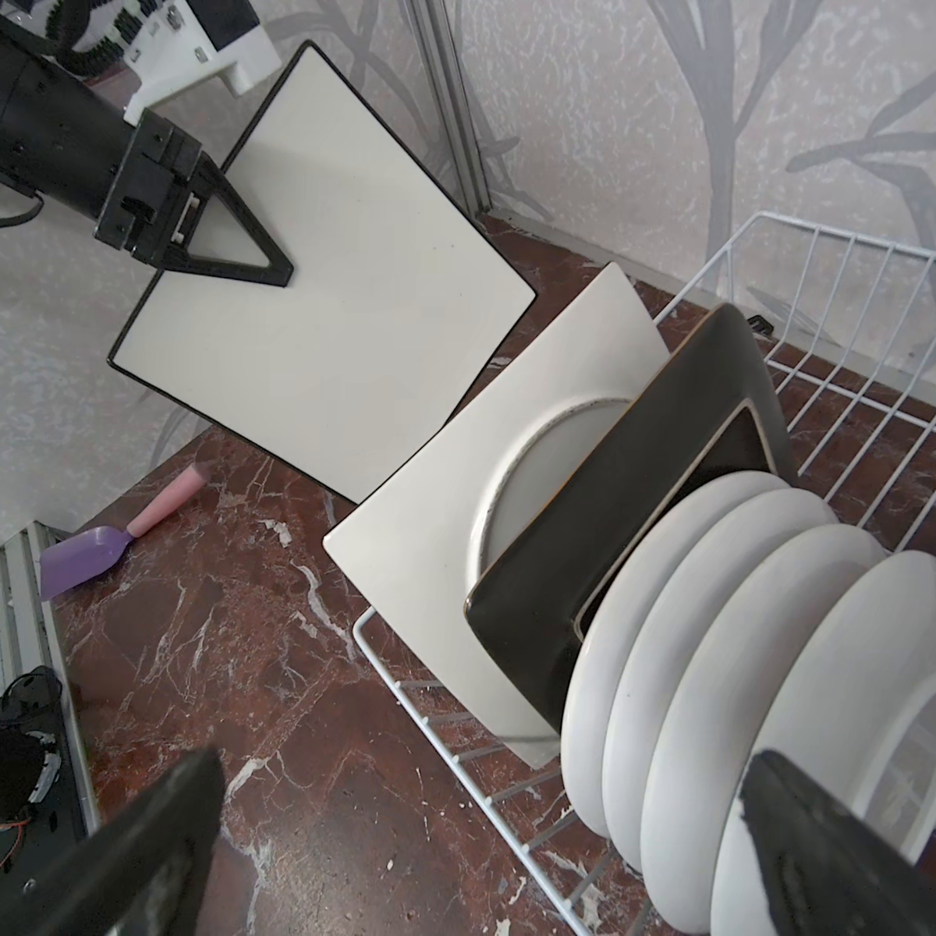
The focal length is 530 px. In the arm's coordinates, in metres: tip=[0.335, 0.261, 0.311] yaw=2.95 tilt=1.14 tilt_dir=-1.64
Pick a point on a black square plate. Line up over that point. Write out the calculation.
Black square plate: at (637, 486)
Where the gripper would land: (597, 866)
Gap right in the picture ≈ 0.051 m
Gap up in the picture ≈ 0.121 m
Picture right, in the arm's axes = (cos(yaw), sin(yaw)) = (cos(2.95), sin(2.95)) = (-0.982, 0.190)
Picture up, in the arm's axes = (-sin(yaw), cos(yaw)) = (-0.190, -0.982)
Move = gap right * picture right + gap up * picture up = 0.051 * (-0.982, 0.190) + 0.121 * (-0.190, -0.982) = (-0.073, -0.109) m
New position = tip + move = (0.335, 0.261) + (-0.073, -0.109) = (0.262, 0.152) m
Length of the move = sqrt((-0.073)^2 + (-0.109)^2) = 0.131 m
Lined up already (within 0.02 m)? 0.131 >= 0.02, so no
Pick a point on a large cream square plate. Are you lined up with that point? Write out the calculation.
Large cream square plate: at (329, 283)
Where the gripper would land: (597, 866)
Gap right in the picture ≈ -0.120 m
Gap up in the picture ≈ 0.302 m
Picture right, in the arm's axes = (cos(yaw), sin(yaw)) = (cos(2.95), sin(2.95)) = (-0.982, 0.190)
Picture up, in the arm's axes = (-sin(yaw), cos(yaw)) = (-0.190, -0.982)
Move = gap right * picture right + gap up * picture up = -0.120 * (-0.982, 0.190) + 0.302 * (-0.190, -0.982) = (0.060, -0.319) m
New position = tip + move = (0.335, 0.261) + (0.060, -0.319) = (0.395, -0.058) m
Length of the move = sqrt(0.060^2 + (-0.319)^2) = 0.325 m
Lined up (within 0.02 m)? 0.325 >= 0.02, so no
